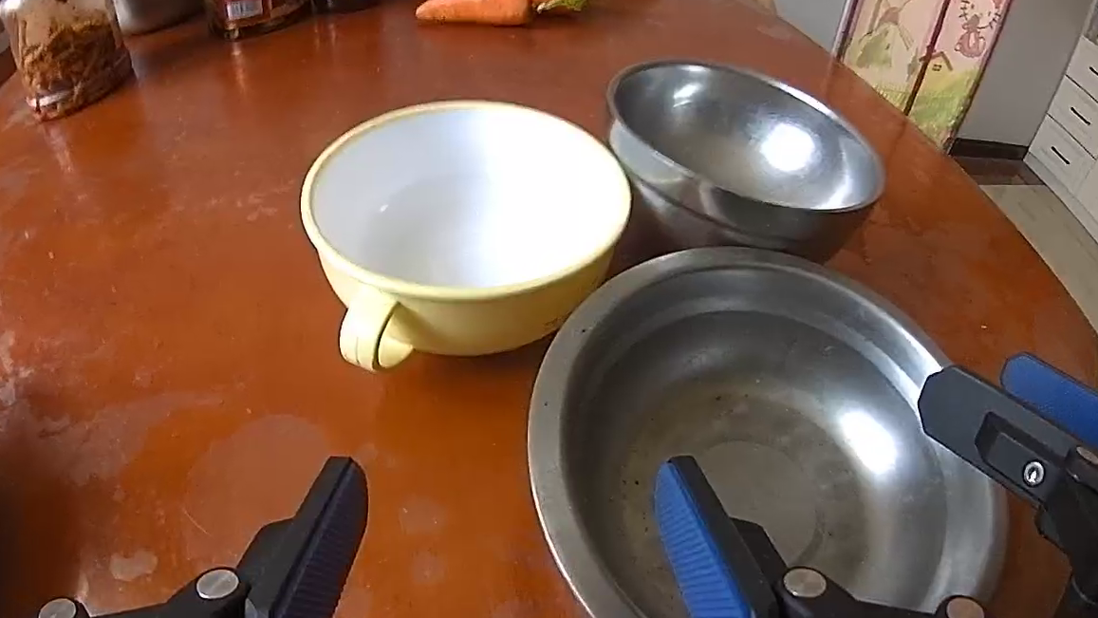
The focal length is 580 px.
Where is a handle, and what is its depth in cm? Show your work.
Location: (361, 329)
Edges: (360, 367), (394, 299)
Size in pixels = sqrt((394 - 360)^2 + (367 - 299)^2) = 76 px
Physical size ≈ 2.2 cm
Distance = focal length * physical size / size in pixels = 580 * 2.2 / 76 = 16.8 cm
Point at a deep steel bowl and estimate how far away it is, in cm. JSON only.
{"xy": [741, 167], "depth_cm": 24.2}
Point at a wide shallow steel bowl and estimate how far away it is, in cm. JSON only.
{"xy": [770, 442], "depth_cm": 18.3}
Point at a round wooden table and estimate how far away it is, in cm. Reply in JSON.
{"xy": [143, 243], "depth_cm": 23.9}
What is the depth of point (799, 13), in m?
1.34
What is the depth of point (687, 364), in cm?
18.6
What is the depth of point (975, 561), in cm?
11.4
